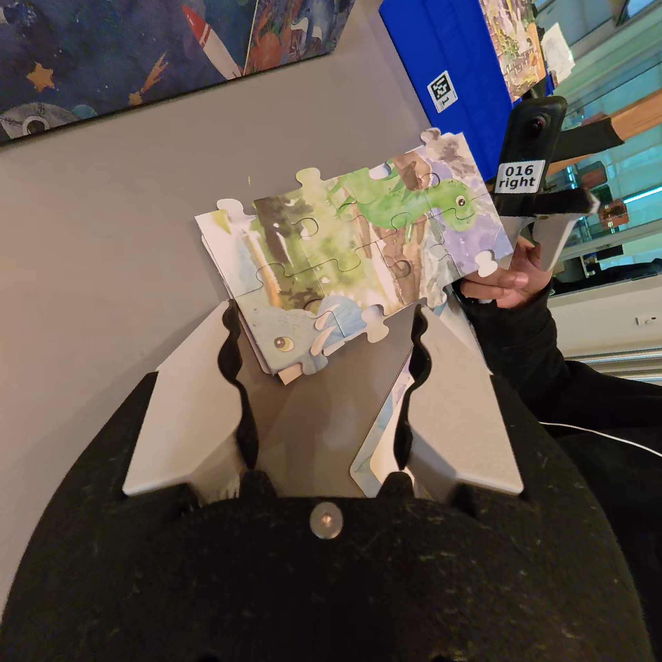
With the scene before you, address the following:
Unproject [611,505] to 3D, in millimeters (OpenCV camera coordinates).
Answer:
(279, 174, 276)

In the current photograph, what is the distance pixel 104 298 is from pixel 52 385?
0.04m

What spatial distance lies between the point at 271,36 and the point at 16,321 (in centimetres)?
21.8

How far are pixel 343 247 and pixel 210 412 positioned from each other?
4.98 inches

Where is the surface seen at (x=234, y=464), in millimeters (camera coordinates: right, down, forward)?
(-24, 33, 68)

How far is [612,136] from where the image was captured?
154.1cm

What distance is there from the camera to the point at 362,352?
21.8 cm

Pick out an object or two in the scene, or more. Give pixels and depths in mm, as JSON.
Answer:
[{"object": "grey table", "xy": [100, 258], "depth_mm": 113}, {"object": "square marker", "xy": [442, 93], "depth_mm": 412}, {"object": "partly joined dinosaur jigsaw", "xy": [354, 247], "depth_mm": 171}]

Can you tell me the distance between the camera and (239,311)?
152mm

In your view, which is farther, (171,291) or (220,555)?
(171,291)

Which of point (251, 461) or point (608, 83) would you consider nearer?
point (251, 461)

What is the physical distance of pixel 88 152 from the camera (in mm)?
117

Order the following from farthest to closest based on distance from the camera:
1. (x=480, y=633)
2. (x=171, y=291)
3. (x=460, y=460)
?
(x=171, y=291) → (x=460, y=460) → (x=480, y=633)

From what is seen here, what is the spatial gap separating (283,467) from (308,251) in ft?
0.41

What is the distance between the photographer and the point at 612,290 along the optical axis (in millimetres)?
2465

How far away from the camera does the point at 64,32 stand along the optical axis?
92 mm

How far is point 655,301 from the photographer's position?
2.30 metres

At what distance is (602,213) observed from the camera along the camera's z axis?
4484 mm
